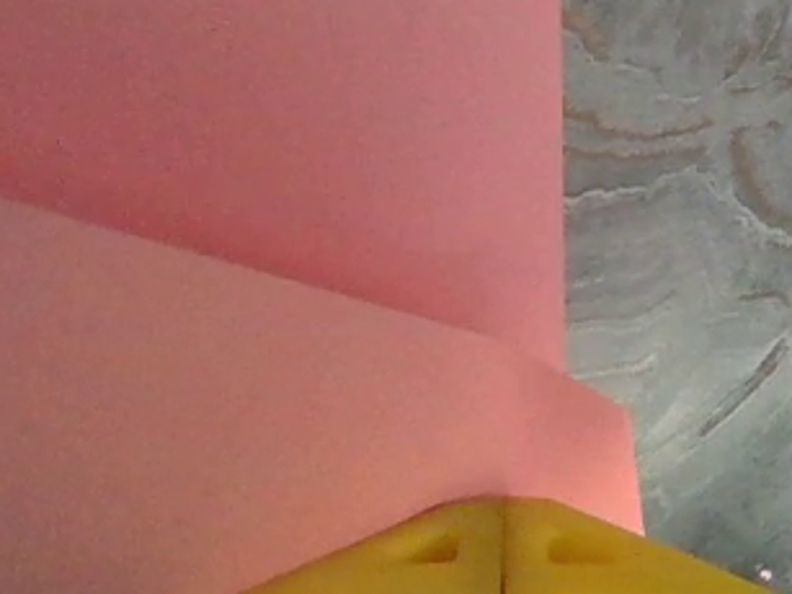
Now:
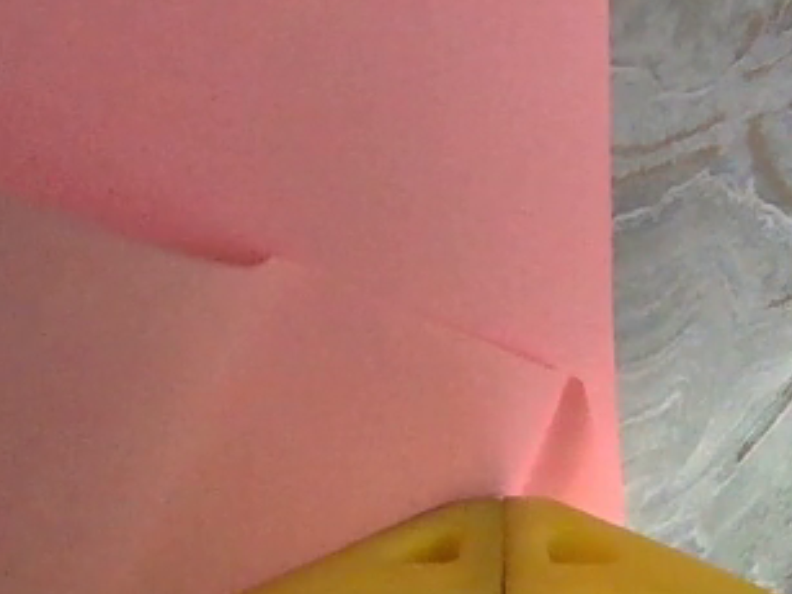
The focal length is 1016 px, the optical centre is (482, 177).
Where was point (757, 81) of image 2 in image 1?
[741, 99]
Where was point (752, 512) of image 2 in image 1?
[711, 488]
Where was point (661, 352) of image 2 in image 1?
[643, 316]
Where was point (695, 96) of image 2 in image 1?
[689, 102]
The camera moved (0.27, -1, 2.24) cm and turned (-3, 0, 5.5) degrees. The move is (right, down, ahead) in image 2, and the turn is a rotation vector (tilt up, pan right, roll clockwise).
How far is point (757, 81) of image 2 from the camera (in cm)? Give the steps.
Same point in image 1: (741, 99)
Lens distortion: small
Corrected for the turn = (741, 99) rotated by (3, 0, -5.5) degrees = (731, 21)
Shift in y = 21 − 81 = -60 px
Pixels from centre = 21 − 177 = -156 px
Depth = (focal length × move down − pixels from centre × move ahead) ÷ shift = (1016 × (-1) − (-156) × 2.24) ÷ (-60) = (-1016 − (-349.44)) ÷ (-60) = -666.56 ÷ (-60) = 11.1 cm
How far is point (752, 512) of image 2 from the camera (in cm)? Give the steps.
Same point in image 1: (711, 488)
Lens distortion: small
Corrected for the turn = (711, 488) rotated by (3, 0, -5.5) degrees = (734, 408)
Shift in y = 408 − 512 = -104 px
Pixels from centre = 408 − 177 = 231 px
Depth = (focal length × move down − pixels from centre × move ahead) ÷ shift = (1016 × (-1) − 231 × 2.24) ÷ (-104) = (-1016 − 517.44) ÷ (-104) = -1533.44 ÷ (-104) = 14.7 cm
